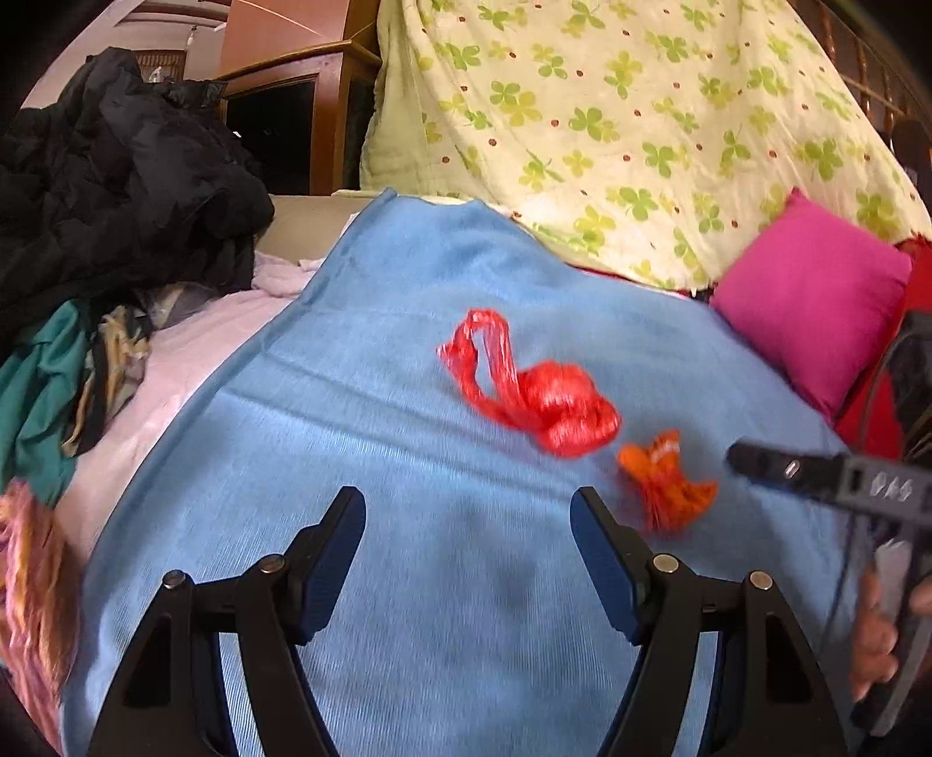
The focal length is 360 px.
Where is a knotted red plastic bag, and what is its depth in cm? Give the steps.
Location: (551, 400)
Edge pixels: (452, 339), (608, 441)
Size in the image = √((608 - 452)² + (441 - 339)²) = 186 px
True size ≈ 12.7 cm
Depth = focal length × true size / size in the image = 360 × 12.7 / 186 = 24.6 cm
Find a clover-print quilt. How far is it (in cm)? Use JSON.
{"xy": [645, 135], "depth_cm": 64.2}
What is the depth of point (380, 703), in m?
0.11
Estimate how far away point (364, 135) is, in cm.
74.1
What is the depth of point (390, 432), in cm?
23.3
